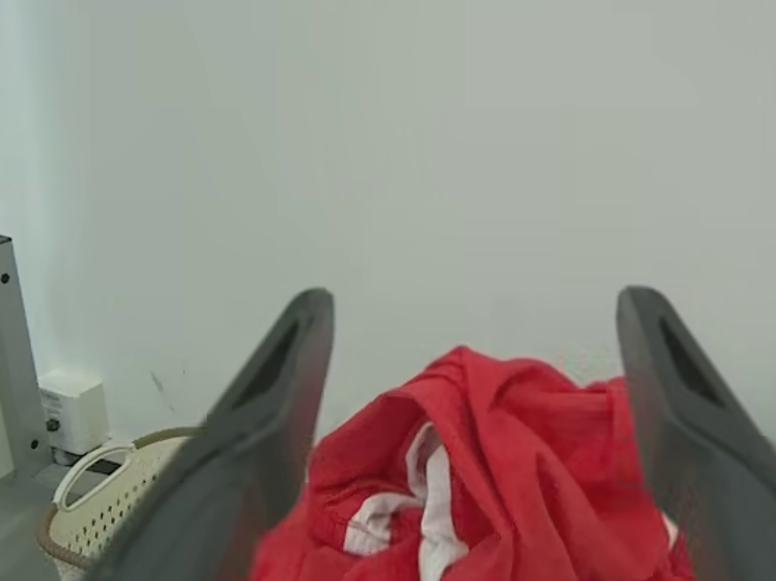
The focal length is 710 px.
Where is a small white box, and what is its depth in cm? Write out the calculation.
Position in the image: (71, 389)
Edges: (68, 371), (82, 453)
Apparent size = √((82 - 68)² + (453 - 371)²) = 83 px
Physical size ≈ 10.0 cm
Distance = focal length · physical size / apparent size = 710 · 10.0 / 83 = 85.5 cm
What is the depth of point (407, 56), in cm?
64.0
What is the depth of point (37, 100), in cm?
80.3
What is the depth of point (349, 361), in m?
0.73
